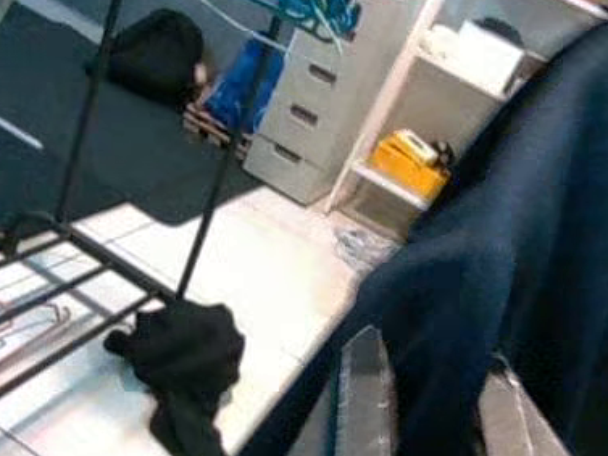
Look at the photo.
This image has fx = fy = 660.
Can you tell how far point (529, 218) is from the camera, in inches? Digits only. 4.1
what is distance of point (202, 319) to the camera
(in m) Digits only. 1.188
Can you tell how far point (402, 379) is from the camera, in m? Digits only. 0.086
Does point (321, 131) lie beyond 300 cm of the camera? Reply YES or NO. NO
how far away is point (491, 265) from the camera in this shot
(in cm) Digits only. 8.4
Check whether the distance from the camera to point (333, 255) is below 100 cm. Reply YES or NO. NO
